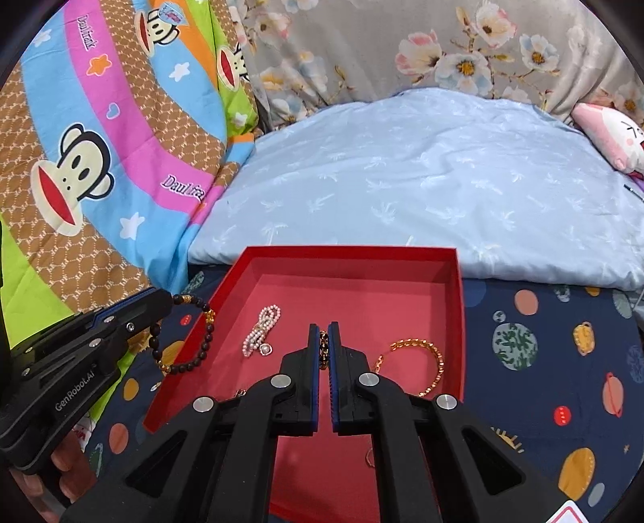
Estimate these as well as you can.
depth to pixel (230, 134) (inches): 27
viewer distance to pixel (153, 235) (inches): 14
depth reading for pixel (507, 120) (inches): 20
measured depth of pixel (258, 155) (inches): 25
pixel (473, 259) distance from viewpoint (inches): 9
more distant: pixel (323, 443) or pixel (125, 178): pixel (125, 178)
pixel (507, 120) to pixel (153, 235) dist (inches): 38
